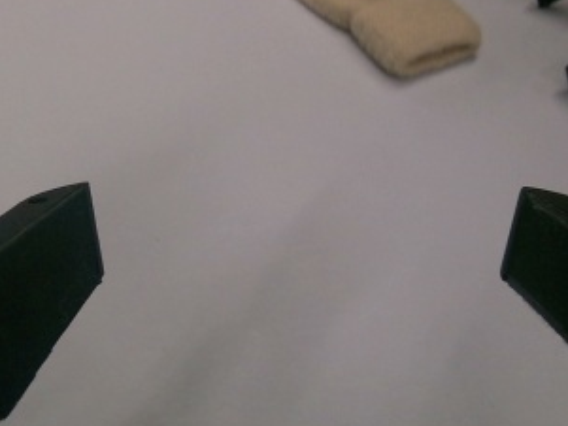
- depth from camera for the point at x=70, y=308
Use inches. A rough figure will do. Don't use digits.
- Three inches
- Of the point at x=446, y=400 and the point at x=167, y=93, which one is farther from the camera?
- The point at x=167, y=93
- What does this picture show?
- It shows two dark gripper jaws over a mostly empty pale surface, with a soft tan item near the top edge.
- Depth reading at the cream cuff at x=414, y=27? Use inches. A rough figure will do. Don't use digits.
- Nine inches
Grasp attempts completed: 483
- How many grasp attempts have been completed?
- 483 grasp attempts have been completed.
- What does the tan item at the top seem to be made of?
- Soft, fuzzy fabric
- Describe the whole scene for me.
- A camera looks down at a plain, pale greyish surface with soft shadows across it, and a dark gripper jaw shows at each side. A tan, fuzzy-looking item lies at the top, partly out of view. Small bits of something black show at the upper right edge.
